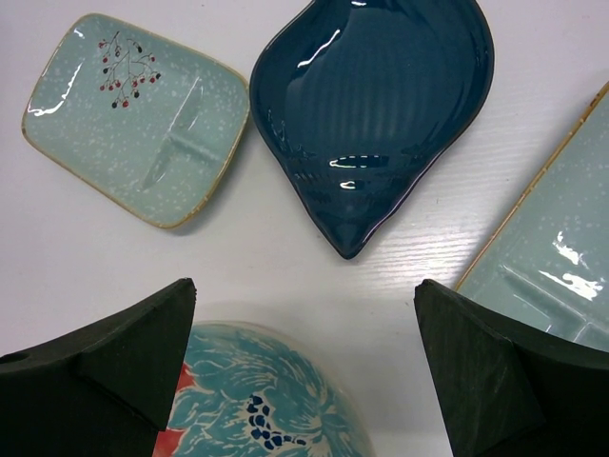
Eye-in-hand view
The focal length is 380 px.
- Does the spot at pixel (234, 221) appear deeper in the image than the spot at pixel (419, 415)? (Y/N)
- Y.
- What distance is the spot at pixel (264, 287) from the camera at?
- The depth of the spot at pixel (264, 287) is 10.8 inches.
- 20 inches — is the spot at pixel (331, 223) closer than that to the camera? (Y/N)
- Y.
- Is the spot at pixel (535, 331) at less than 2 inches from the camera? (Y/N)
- N.
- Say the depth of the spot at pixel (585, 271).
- From the viewpoint of this photo, the spot at pixel (585, 271) is 8.4 inches away.
